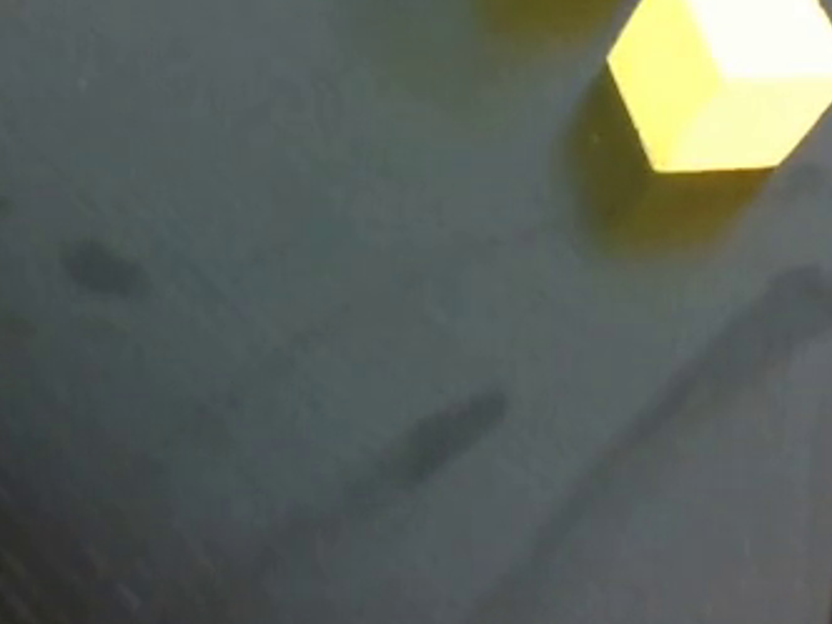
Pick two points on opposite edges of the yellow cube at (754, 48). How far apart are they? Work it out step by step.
True size ≈ 4.9 cm
Edge pixels: (627, 103), (828, 17)
Size in the image = √((828 − 627)² + (103 − 17)²) = 219 px
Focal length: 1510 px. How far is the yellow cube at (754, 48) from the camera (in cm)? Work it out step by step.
Distance = focal length × true size ÷ size in the image = 1510 × 4.9 ÷ 219 = 33.8 cm
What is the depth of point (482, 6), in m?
0.371
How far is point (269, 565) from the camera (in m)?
0.267
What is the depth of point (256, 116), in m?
0.329
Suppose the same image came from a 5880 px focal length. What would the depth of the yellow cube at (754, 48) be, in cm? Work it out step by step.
Distance = focal length × true size ÷ size in the image = 5880 × 4.9 ÷ 219 = 131.6 cm
